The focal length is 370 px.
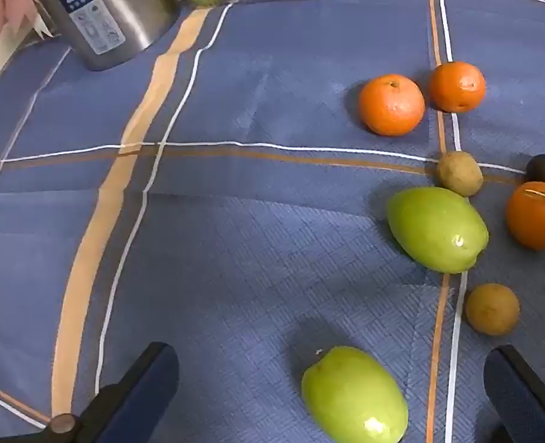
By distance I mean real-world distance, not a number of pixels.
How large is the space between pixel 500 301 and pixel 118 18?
14.76 inches

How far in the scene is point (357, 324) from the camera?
0.573 feet

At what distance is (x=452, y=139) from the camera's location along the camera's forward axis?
204 mm

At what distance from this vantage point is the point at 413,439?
142 millimetres

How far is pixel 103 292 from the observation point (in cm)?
22.0

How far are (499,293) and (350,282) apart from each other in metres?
0.08

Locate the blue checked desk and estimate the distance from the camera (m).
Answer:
(232, 205), 0.221 m

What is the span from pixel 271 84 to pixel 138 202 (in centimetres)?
12.6

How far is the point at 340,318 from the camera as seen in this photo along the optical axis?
17.8cm

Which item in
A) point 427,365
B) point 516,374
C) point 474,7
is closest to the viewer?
point 516,374

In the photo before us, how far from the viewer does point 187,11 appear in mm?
340

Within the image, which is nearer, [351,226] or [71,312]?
[351,226]

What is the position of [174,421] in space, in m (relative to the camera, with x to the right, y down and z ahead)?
(-0.057, 0.107, 0.174)

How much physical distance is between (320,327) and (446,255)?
7.2 cm

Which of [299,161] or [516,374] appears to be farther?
[299,161]

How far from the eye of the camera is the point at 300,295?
0.19 metres

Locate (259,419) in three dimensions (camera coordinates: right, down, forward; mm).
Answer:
(-10, 99, 166)

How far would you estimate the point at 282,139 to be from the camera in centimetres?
23.3
